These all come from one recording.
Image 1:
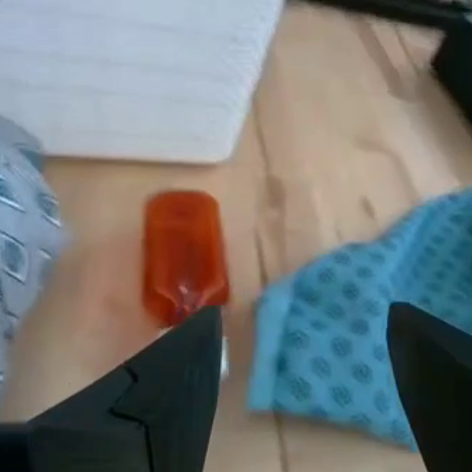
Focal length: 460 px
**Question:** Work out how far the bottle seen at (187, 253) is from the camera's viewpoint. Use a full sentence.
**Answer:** By my estimate, the bottle seen at (187, 253) is 229 mm from the camera.

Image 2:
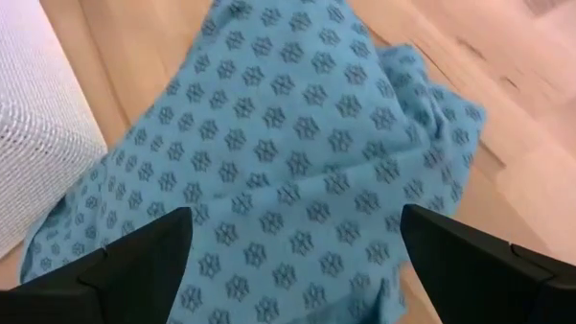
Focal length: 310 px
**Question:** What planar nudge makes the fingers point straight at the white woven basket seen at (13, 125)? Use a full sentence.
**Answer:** In the wrist camera view, aligning the jaws with the white woven basket seen at (13, 125) takes a move of 183 mm to the left and 13 mm up.

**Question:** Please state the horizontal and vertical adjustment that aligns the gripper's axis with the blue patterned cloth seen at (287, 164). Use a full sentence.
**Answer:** Aligning the claw with the blue patterned cloth seen at (287, 164) in the gripper's own frame takes 5 mm to the left and 6 mm up.

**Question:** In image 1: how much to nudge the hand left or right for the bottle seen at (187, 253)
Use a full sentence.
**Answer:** Measured left/right from the fingertips, the bottle seen at (187, 253) sits 53 mm to the left.

